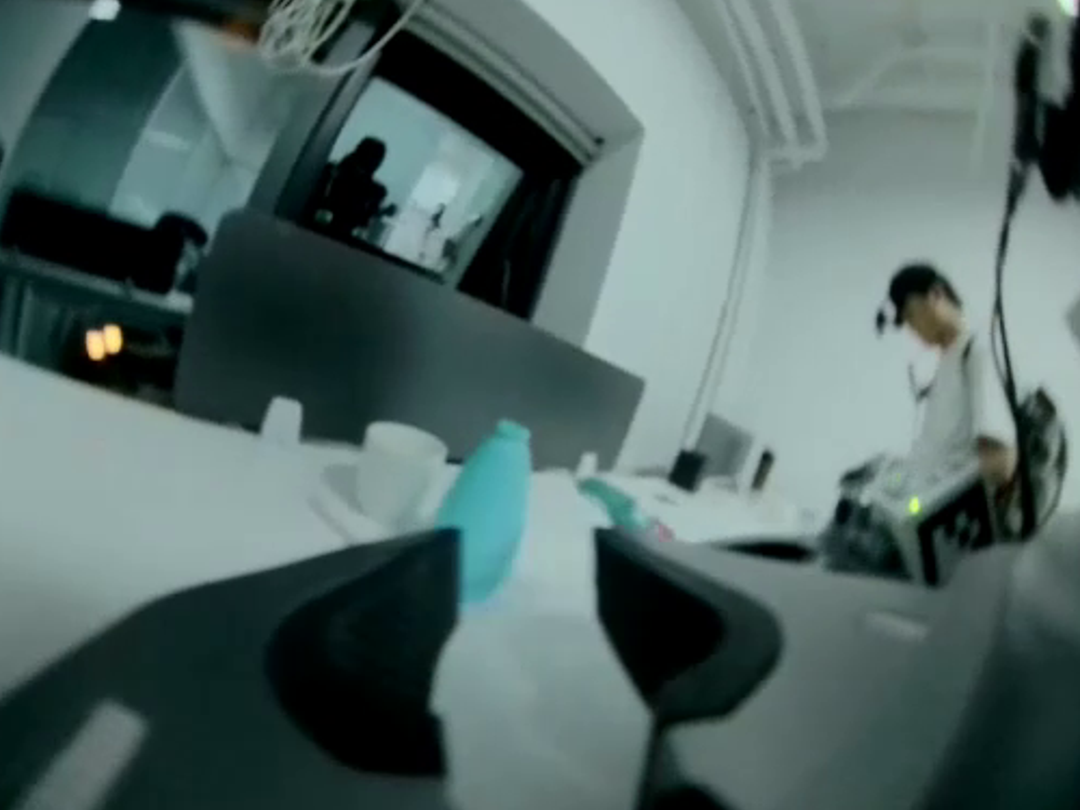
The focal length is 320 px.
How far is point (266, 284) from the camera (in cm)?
29.2
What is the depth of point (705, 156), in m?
1.157
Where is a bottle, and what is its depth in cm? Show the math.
Location: (489, 497)
Opposite edges: (447, 496), (523, 526)
Apparent size = √((523 − 447)² + (526 − 496)²) = 82 px
Actual size ≈ 6.2 cm
Distance from the camera = focal length × actual size ÷ apparent size = 320 × 6.2 ÷ 82 = 24.2 cm
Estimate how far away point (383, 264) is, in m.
0.356
